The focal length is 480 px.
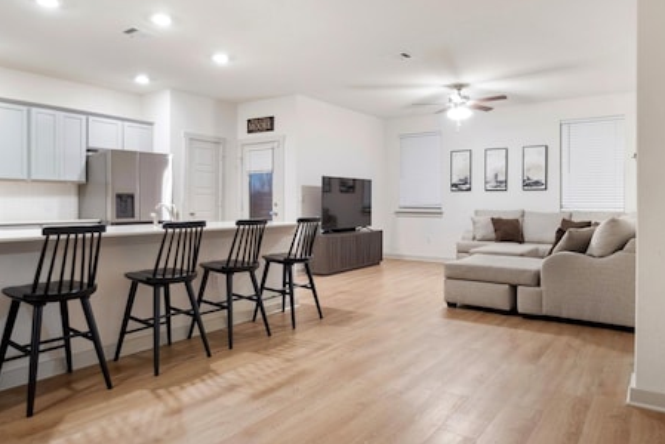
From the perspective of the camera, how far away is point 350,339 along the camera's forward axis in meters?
3.80

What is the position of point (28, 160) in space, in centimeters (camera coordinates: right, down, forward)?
(-360, -72, 570)

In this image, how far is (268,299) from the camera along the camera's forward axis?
4.63 metres

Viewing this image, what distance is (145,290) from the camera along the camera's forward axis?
11.5 ft

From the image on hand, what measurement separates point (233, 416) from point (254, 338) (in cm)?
144

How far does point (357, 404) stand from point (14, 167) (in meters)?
5.13

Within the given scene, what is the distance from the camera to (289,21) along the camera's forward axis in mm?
4396

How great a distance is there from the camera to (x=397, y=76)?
6222 millimetres

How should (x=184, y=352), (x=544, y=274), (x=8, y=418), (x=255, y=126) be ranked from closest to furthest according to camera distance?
1. (x=8, y=418)
2. (x=184, y=352)
3. (x=544, y=274)
4. (x=255, y=126)

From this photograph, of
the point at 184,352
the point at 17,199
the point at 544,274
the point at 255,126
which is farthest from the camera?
the point at 255,126

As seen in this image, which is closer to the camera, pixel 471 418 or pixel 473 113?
pixel 471 418

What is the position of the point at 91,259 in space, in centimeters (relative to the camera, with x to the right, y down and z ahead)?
(-143, 23, 282)

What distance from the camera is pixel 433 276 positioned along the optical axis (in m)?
7.19

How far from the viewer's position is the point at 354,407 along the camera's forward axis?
251 cm

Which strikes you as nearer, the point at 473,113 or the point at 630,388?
the point at 630,388

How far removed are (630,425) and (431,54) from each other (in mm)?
4119

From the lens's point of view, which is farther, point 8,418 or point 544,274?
point 544,274

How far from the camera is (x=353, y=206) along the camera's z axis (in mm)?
7933

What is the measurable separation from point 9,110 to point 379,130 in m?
5.94

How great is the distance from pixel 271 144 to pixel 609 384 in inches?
225

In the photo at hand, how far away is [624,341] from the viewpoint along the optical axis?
149 inches

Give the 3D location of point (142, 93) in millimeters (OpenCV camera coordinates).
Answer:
(-2794, -1877, 7148)

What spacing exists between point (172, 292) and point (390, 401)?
1.96 m
